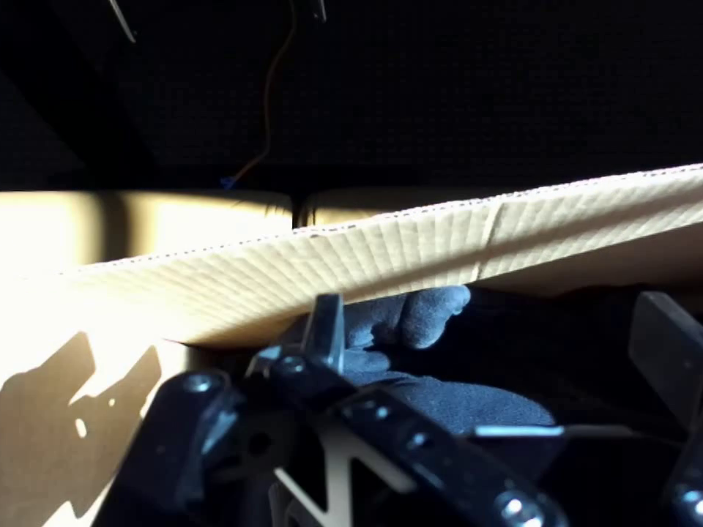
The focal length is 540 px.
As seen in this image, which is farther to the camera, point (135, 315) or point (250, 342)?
point (250, 342)

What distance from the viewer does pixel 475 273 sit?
25.8cm

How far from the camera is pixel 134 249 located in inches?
19.44

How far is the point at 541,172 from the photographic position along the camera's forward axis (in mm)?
952

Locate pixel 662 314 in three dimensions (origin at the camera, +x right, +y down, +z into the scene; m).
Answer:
(0.083, 0.014, 0.138)

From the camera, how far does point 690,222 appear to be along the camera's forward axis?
21.8 cm

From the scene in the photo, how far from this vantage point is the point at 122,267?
195 millimetres

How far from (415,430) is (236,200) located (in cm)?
46.8

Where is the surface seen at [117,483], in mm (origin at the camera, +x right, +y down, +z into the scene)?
(-36, 34, 87)

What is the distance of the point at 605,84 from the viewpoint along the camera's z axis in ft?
3.348

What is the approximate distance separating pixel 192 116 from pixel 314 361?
1001 millimetres

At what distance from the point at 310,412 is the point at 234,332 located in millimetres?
233

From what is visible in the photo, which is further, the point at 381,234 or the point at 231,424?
the point at 381,234

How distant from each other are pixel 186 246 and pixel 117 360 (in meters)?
0.243

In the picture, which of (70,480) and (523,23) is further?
(523,23)

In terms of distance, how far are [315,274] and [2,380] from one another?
11.7cm

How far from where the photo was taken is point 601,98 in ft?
3.310

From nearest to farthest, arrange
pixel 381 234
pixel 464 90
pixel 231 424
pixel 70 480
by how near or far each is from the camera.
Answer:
pixel 231 424 < pixel 381 234 < pixel 70 480 < pixel 464 90

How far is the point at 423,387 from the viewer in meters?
0.268

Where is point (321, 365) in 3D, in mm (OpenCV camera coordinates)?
(-7, 23, 120)

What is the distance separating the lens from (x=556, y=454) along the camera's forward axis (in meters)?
0.090

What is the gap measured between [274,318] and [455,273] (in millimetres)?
105

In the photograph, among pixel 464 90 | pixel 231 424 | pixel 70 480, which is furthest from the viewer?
pixel 464 90
